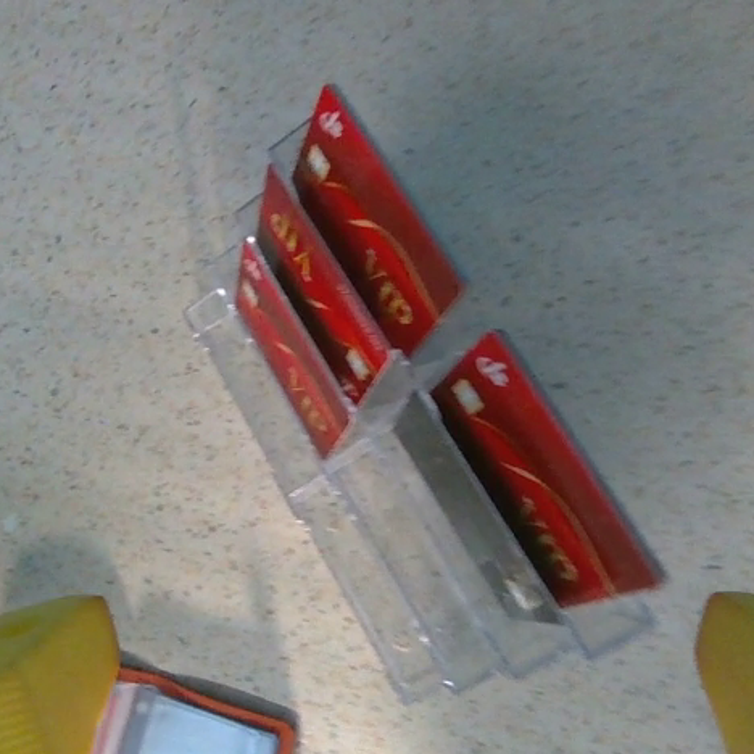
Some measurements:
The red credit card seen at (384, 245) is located 145 mm from the end effector's fingertips.
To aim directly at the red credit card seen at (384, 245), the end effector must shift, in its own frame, up.
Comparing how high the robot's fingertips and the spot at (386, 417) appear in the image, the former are lower.
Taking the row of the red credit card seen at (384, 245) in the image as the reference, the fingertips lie below it.
